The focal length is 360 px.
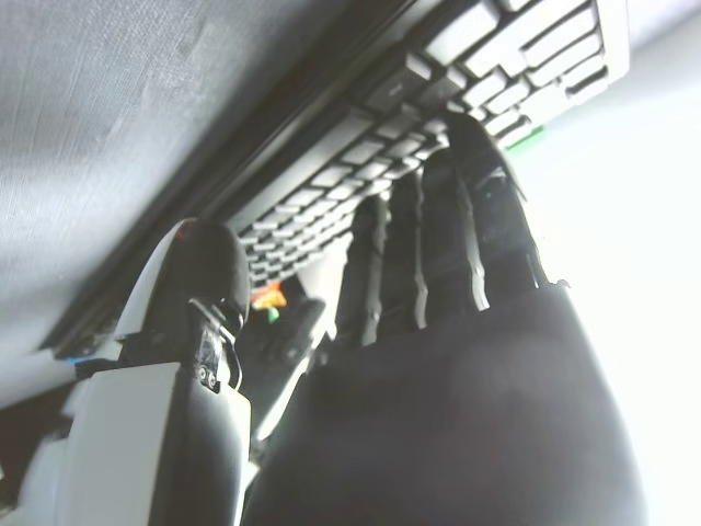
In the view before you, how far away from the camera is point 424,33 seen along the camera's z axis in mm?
100

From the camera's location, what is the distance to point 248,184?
14.7 cm

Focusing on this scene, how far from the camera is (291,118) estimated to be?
120 millimetres

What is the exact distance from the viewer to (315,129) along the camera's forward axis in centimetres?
12.6

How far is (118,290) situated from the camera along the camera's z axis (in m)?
0.216

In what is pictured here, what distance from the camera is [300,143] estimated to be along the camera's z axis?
131 mm

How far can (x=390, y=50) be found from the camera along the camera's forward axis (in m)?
0.104

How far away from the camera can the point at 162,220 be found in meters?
0.171
